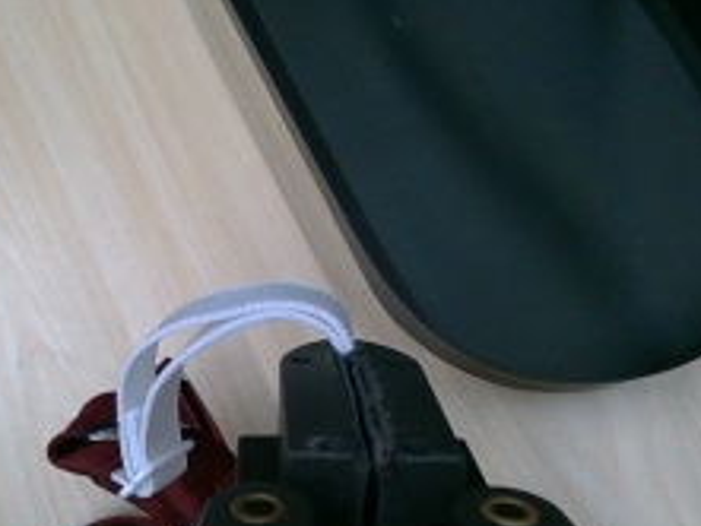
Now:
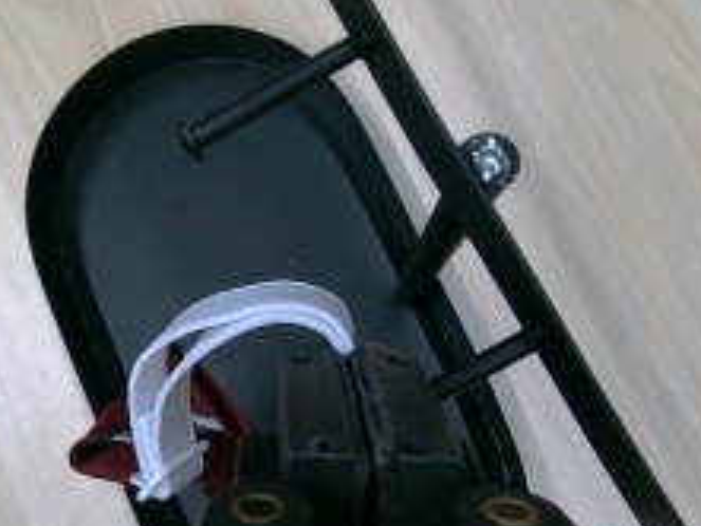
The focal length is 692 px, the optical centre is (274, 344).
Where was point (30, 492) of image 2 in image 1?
[181, 214]
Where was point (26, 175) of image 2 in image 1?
out of view
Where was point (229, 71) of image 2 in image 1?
out of view
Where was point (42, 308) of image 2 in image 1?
[192, 17]
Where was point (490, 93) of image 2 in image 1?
out of view
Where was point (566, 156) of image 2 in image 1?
out of view
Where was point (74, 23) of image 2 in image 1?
out of view
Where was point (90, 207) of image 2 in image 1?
out of view
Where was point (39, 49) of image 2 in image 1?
out of view
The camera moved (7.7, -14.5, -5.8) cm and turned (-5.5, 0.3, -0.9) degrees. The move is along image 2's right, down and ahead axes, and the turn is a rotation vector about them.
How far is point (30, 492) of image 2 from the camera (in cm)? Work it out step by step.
Same point in image 1: (181, 214)
Lens distortion: small
Without the rotation = (181, 214) rotated by (5.5, -0.3, 0.9) degrees = (178, 142)
Disparity in y = 142 - 492 = -350 px
Pixels from centre = 142 - 344 = -202 px
Depth = (focal length * move down - pixels from centre * move ahead) / disparity = (692 * (-14.5) - (-202) * (-5.8)) / (-350) = (-10034 - 1171.6) / (-350) = -11205.6 / (-350) = 32.0 cm
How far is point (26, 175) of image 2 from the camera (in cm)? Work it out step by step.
Same point in image 1: out of view, so can't triangulate
Depth by eye ~ 32.1 cm
